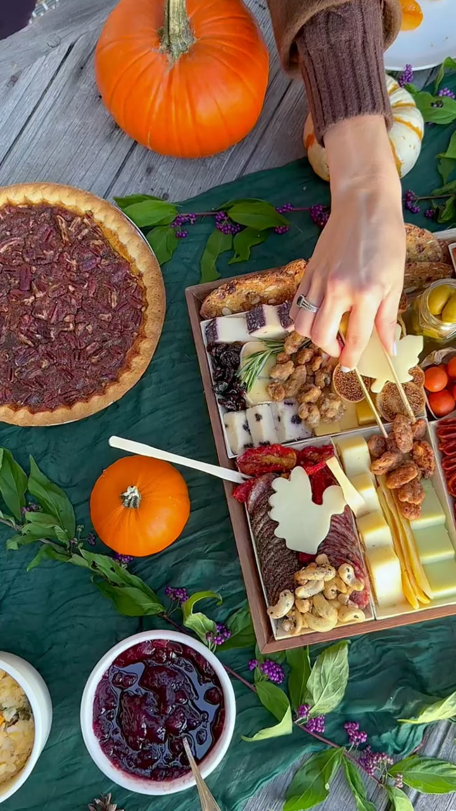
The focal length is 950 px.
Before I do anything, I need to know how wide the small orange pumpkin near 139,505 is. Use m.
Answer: 0.081 m
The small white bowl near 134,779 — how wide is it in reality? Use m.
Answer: 0.122 m
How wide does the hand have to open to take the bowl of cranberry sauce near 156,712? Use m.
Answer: 0.117 m
